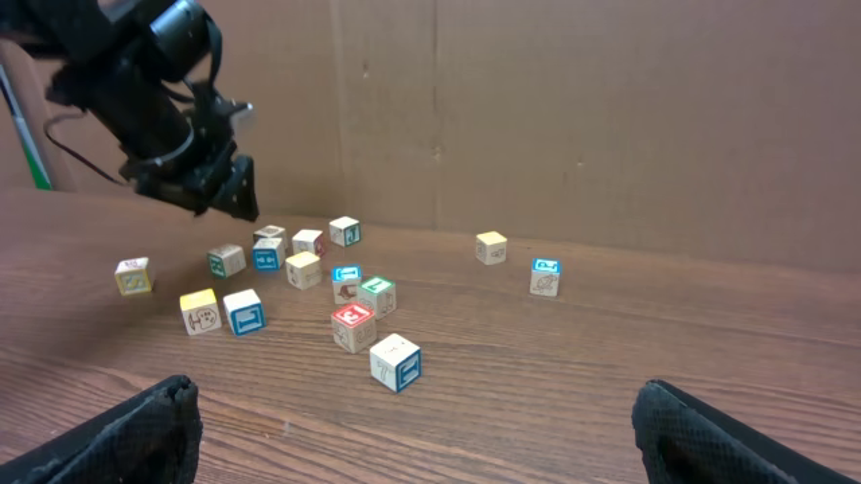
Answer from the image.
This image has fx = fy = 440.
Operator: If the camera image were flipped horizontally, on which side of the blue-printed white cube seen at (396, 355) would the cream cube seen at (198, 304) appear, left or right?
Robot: right
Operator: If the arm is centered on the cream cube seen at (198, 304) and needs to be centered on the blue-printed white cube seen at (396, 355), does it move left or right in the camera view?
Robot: right
